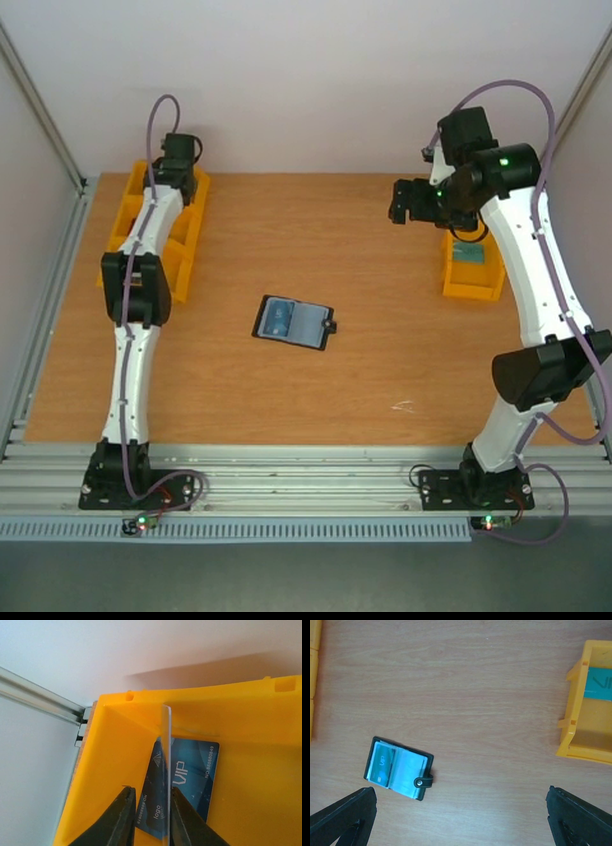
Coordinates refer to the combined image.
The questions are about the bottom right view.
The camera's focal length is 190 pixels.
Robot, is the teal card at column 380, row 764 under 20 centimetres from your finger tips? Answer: no
